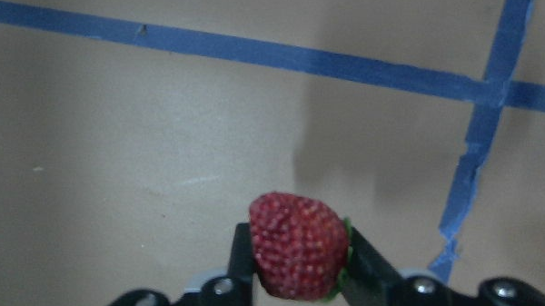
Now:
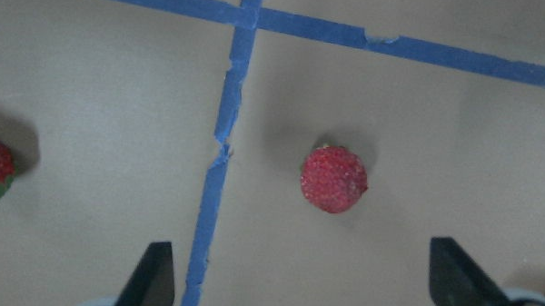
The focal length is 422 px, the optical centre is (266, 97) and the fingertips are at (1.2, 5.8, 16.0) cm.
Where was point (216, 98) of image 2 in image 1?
[445, 187]
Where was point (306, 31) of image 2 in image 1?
out of view
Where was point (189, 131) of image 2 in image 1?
[408, 223]
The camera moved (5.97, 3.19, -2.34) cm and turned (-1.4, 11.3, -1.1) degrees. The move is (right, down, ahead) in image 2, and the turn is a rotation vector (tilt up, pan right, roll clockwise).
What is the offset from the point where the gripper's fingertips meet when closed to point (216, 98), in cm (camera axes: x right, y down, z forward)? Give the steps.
In image 1: (445, 187)
Lens distortion: small
Corrected for the turn = (445, 187) rotated by (1.4, -11.3, 1.1) degrees = (351, 174)
Shift in x = 351 - 216 = 135 px
Pixels from centre = 351 - 266 = 85 px
Depth = (focal length * move right - pixels from centre * move ahead) / shift = (422 * 5.97 - 85 * (-2.34)) / 135 = (2519.34 - (-198.9)) / 135 = 2718.24 / 135 = 20.1 cm
Right of the camera = (x - centre x) * depth / focal length = (216 - 266) * 20.1 / 422 = -2.4 cm
Down from the camera = (y - centre y) * depth / focal length = (98 - 97) * 20.1 / 422 = 0.0 cm
From the fingertips = (right, down, depth) - fingertips = (-2.4, 0.0, 20.1) - (1.2, 5.8, 16.0) = (-3.6, -5.8, 4.1) cm
Between the fingers? no
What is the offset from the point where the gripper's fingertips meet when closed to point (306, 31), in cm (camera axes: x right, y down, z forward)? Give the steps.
In image 1: out of view, so can't triangulate
Estimated depth: about 19.3 cm
Right of the camera = (x - centre x) * depth / focal length = (306 - 266) * 19.3 / 422 = 1.8 cm
Down from the camera = (y - centre y) * depth / focal length = (31 - 97) * 19.3 / 422 = -3.0 cm
From the fingertips = (right, down, depth) - fingertips = (1.8, -3.0, 19.3) - (1.2, 5.8, 16.0) = (0.6, -8.8, 3.3) cm
Between the fingers? no
